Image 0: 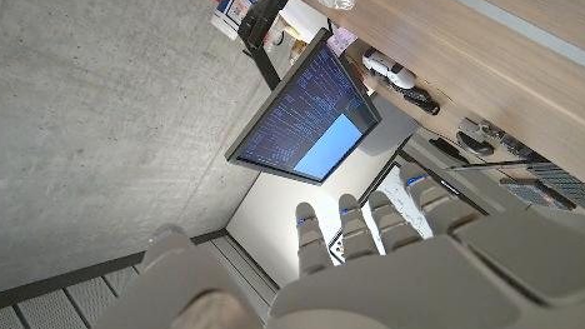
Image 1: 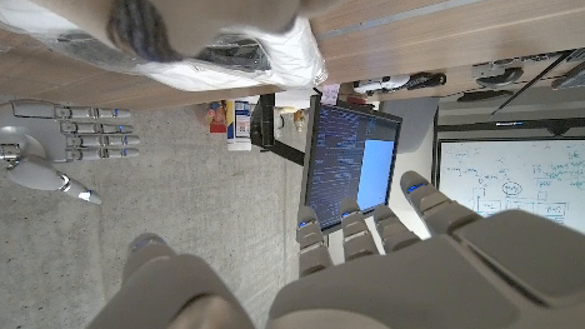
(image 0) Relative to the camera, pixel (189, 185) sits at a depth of 1.83 metres.
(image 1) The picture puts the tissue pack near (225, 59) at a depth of 0.29 metres.
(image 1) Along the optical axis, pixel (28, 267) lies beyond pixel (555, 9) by 0.43 metres.
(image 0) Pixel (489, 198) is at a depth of 1.82 metres.
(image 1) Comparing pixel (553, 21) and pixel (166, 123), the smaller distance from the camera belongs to pixel (553, 21).
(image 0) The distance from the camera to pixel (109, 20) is 0.96 metres.
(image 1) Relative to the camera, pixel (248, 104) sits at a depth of 1.20 metres.
